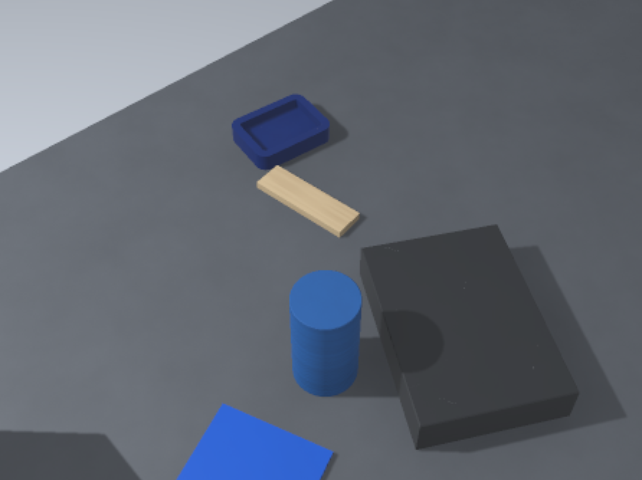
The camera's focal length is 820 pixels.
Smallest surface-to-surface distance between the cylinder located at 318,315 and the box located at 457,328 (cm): 2
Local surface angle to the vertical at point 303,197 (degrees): 90
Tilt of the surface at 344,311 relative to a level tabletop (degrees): 0
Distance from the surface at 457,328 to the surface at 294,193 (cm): 19
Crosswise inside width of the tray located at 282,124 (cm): 4
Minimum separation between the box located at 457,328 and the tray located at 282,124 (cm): 14
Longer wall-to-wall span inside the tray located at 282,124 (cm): 6
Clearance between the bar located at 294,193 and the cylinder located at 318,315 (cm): 10
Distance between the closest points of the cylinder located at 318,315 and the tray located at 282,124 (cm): 18
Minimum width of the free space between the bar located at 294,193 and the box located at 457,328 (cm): 4
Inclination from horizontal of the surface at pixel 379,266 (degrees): 0
